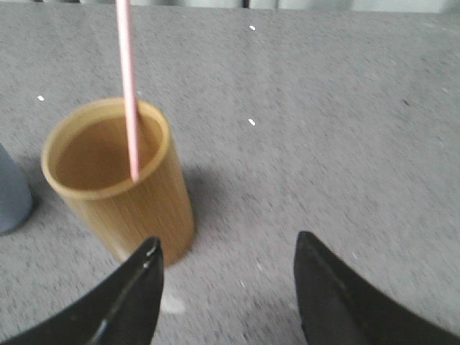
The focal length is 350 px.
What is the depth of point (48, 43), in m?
0.523
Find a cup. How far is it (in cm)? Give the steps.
Position in the image: (85, 159)
Opposite edges: (73, 112), (191, 244)
Size in pixels = √((191 - 73)² + (244 - 112)²) = 177 px
Actual size ≈ 14.5 cm
Distance from the camera = focal length × actual size / size in pixels = 350 × 14.5 / 177 = 28.7 cm
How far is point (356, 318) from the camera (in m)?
0.067
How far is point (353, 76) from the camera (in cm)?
44.9
